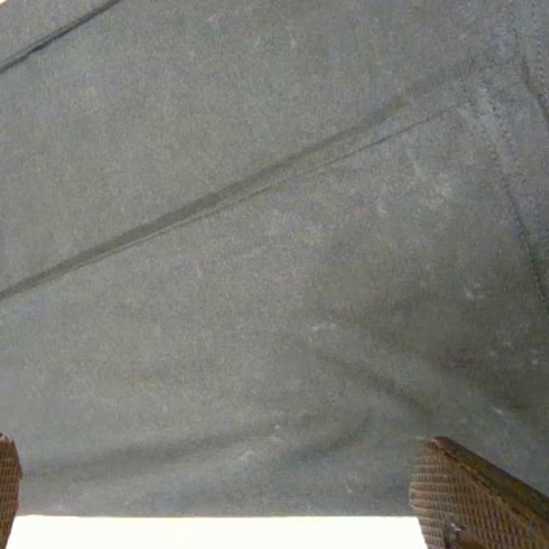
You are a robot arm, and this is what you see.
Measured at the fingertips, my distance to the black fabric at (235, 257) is 0.15 m.
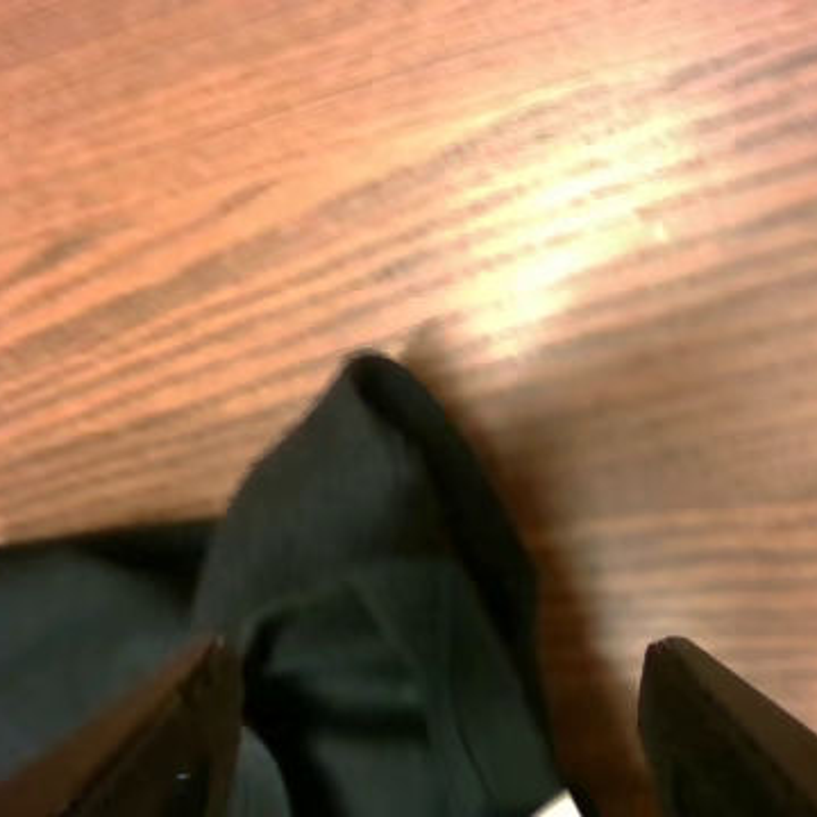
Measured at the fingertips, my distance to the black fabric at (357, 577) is 0.08 m.
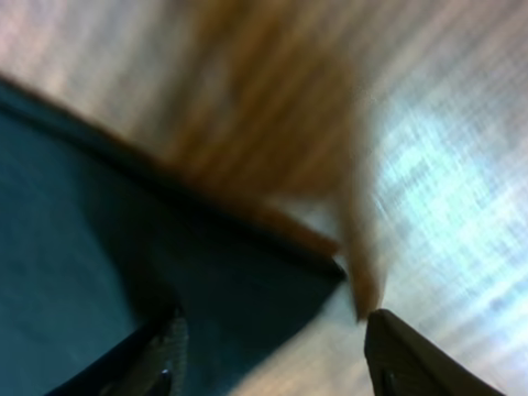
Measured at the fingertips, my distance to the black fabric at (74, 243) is 0.05 m.
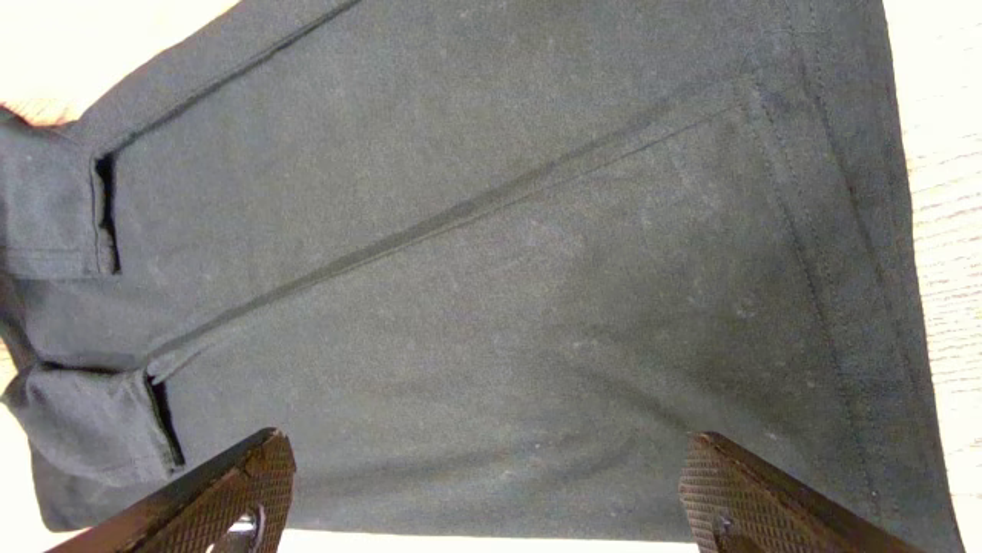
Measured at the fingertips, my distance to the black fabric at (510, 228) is 0.13 m.
